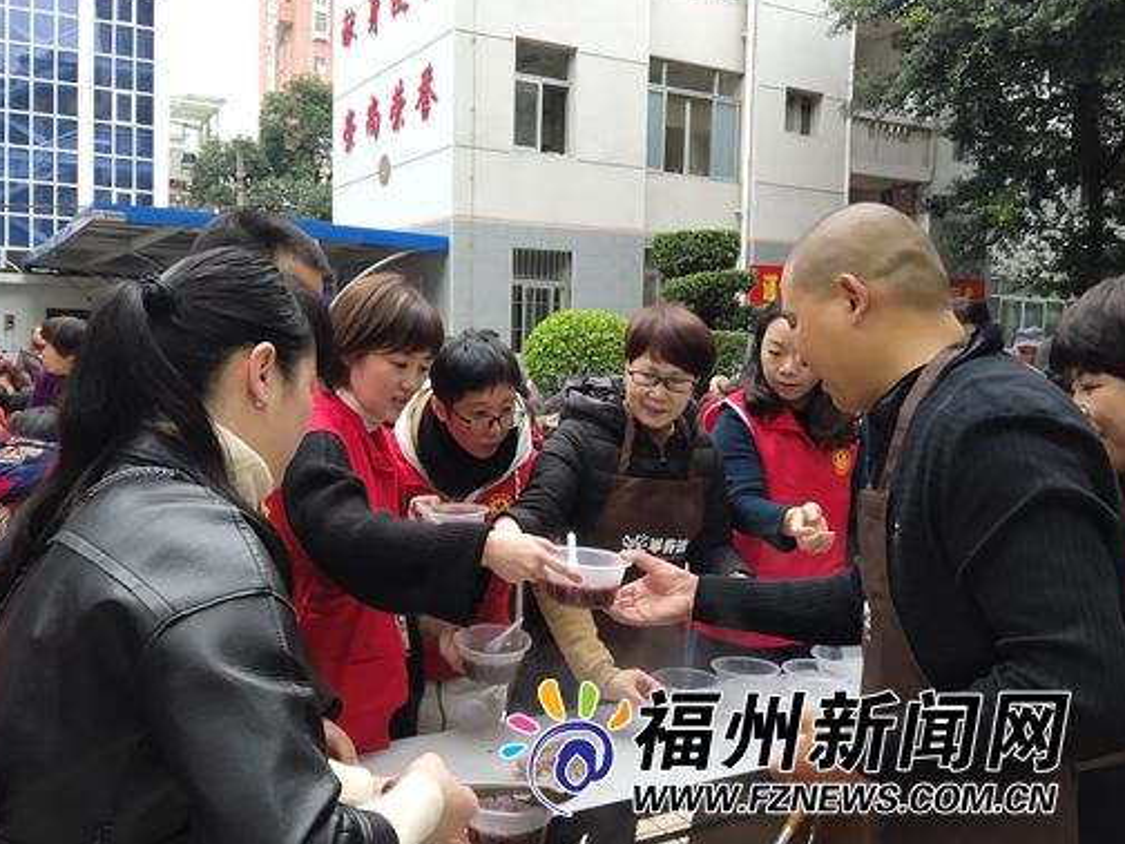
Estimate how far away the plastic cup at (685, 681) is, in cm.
203.5
